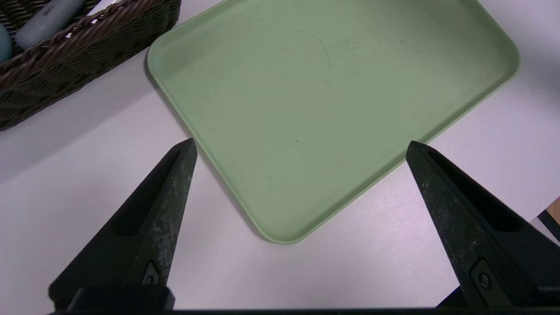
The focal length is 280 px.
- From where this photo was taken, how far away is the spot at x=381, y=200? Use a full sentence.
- The spot at x=381, y=200 sits 308 millimetres from the camera.
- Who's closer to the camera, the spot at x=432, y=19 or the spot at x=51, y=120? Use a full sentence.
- Comparing how far the spot at x=432, y=19 and the spot at x=51, y=120 are from the camera, the nearer is the spot at x=51, y=120.
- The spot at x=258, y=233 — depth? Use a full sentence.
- The camera is separated from the spot at x=258, y=233 by 293 millimetres.
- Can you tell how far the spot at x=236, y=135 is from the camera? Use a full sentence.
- The spot at x=236, y=135 is at a depth of 310 millimetres.
